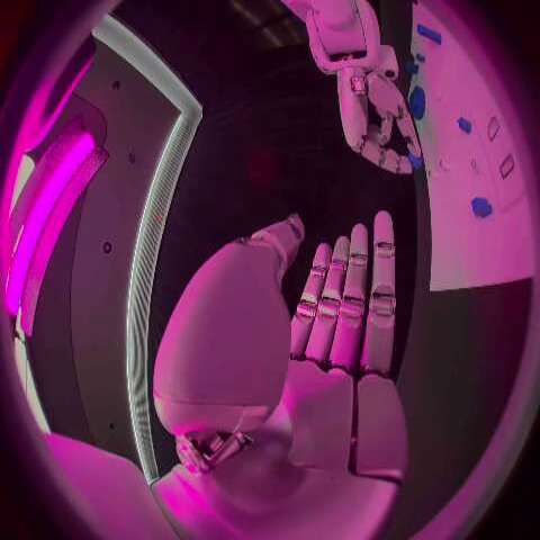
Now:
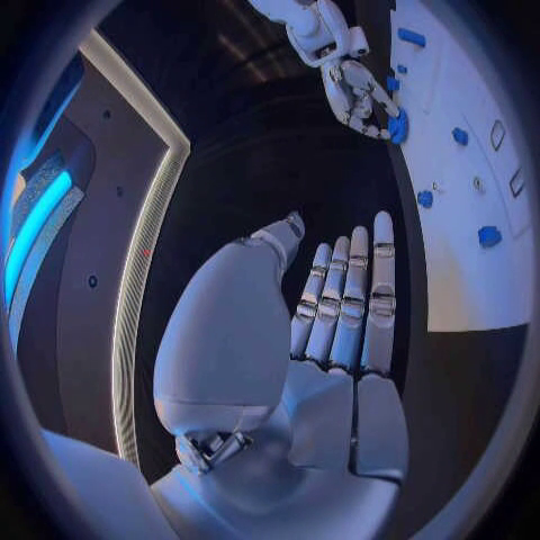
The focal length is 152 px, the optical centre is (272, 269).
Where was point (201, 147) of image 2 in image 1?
[214, 111]
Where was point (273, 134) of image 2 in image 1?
[290, 100]
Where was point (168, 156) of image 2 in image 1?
[180, 122]
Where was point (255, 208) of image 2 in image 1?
[272, 172]
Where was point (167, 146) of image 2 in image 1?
[178, 111]
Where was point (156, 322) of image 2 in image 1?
[171, 283]
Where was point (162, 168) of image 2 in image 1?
[174, 133]
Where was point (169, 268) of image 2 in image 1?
[183, 230]
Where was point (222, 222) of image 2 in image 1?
[237, 185]
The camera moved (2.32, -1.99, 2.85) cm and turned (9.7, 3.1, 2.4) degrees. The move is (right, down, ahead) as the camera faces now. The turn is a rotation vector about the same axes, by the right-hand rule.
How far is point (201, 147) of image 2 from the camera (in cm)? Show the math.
In image 1: (214, 111)
Lens distortion: too large to triangulate
Depth by eye ~ 111.0 cm
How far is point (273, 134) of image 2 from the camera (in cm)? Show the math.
In image 1: (290, 100)
Lens distortion: too large to triangulate
Depth by eye ~ 77.9 cm
